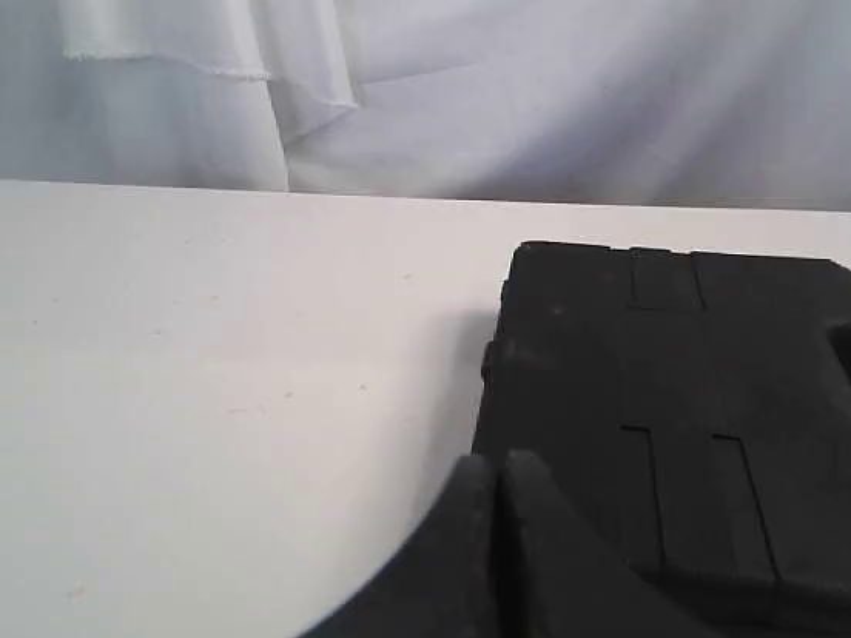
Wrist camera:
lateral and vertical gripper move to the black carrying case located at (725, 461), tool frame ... Right: 9 cm and down: 7 cm
